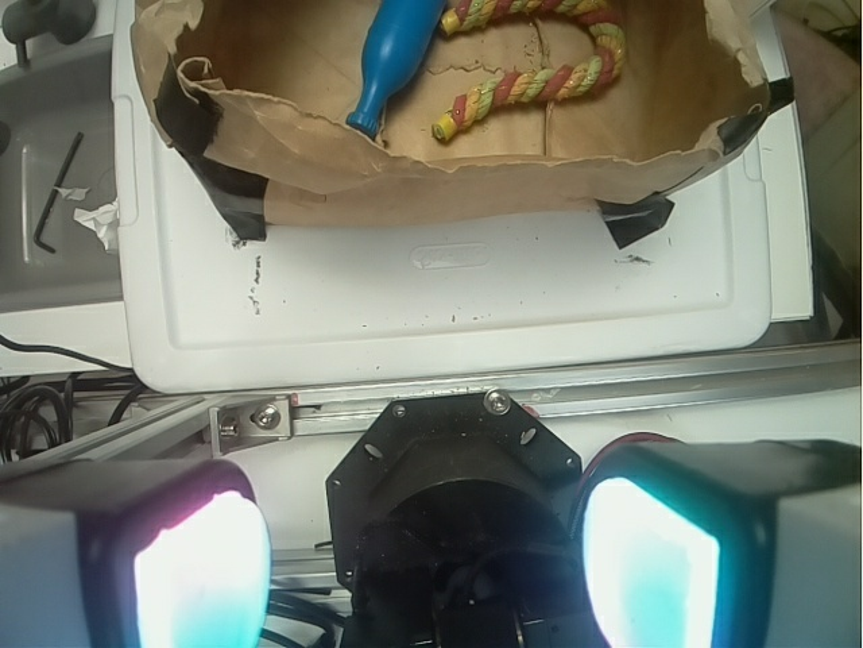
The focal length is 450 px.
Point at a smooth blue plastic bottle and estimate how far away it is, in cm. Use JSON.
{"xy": [402, 27], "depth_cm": 25.4}
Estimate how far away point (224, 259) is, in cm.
29.9
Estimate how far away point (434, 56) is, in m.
0.274
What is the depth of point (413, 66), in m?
0.263
